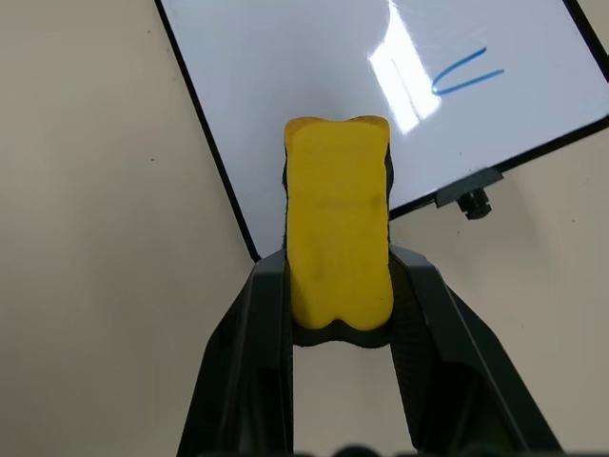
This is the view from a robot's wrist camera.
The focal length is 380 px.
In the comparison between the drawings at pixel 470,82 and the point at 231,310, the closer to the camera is the point at 231,310.
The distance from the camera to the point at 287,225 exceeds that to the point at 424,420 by 2.2 cm.
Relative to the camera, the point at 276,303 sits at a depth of 7.1 cm.
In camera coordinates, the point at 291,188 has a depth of 9.3 cm.
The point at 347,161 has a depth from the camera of 9.4 cm.
